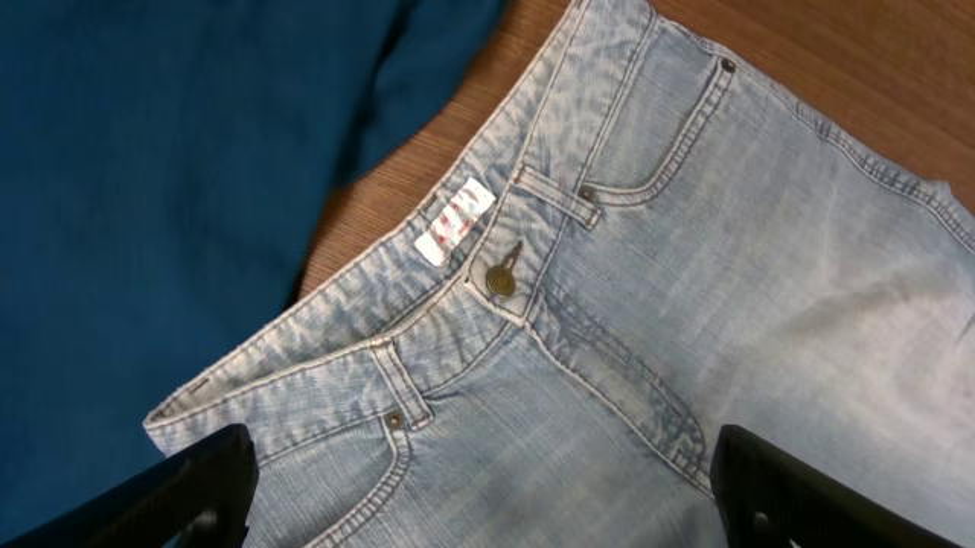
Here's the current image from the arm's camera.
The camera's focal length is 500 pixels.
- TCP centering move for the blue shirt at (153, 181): Left: 14.4 cm; up: 1.6 cm.
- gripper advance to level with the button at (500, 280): 17.0 cm.
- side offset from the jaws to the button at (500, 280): Right: 0.7 cm.
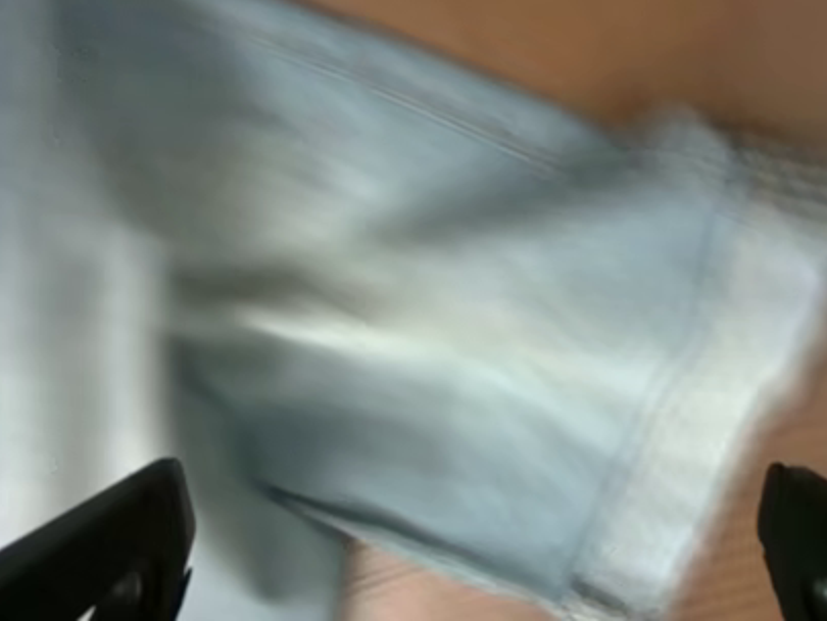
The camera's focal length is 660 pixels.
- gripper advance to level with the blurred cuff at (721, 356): 12.4 cm.
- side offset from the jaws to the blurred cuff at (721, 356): Right: 8.0 cm.
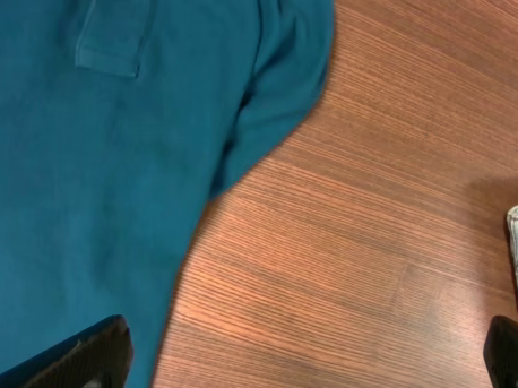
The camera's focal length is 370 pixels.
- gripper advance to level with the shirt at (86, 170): 13.3 cm.
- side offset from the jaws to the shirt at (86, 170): Left: 13.4 cm.
